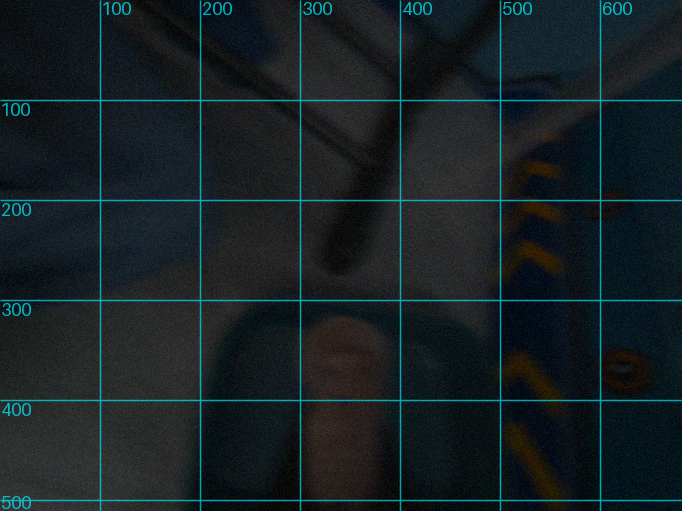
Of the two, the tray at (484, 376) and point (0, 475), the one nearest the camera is point (0, 475).
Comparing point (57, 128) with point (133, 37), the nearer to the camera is point (57, 128).
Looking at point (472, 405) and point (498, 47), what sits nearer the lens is point (472, 405).
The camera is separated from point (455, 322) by two hundred sixty millimetres.
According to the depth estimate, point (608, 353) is two hundred ninety-eight millimetres from the camera.
